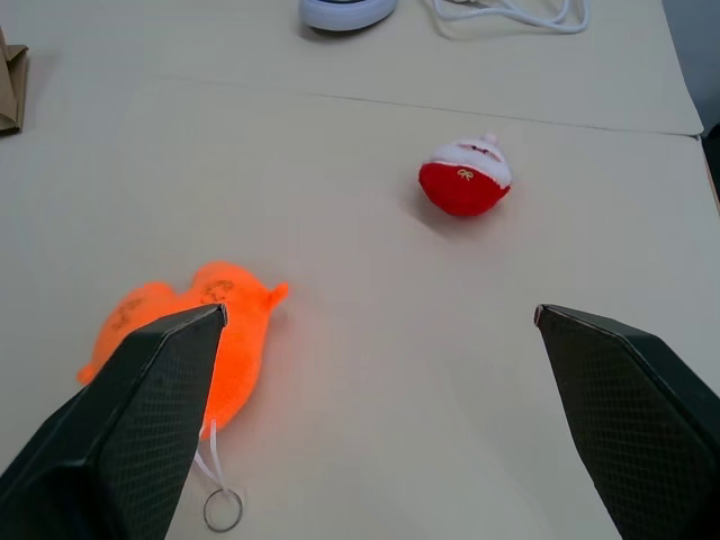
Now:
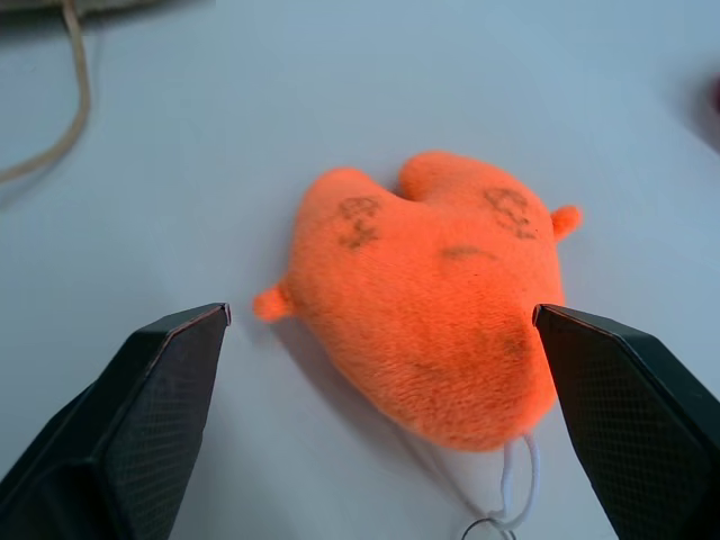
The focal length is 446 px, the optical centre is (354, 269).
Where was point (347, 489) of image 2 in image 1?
hidden
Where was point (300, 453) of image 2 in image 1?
hidden
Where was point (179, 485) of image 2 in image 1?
on the gripper
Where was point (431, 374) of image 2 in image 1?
hidden
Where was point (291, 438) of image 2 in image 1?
hidden
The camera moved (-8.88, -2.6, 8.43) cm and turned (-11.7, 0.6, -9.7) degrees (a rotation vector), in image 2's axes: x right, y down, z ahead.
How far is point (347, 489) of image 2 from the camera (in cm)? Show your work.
Match in image 1: hidden, so can't triangulate
Depth ≈ 12.3 cm
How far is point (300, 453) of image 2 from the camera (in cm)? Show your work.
Match in image 1: hidden, so can't triangulate
Depth ≈ 12.5 cm
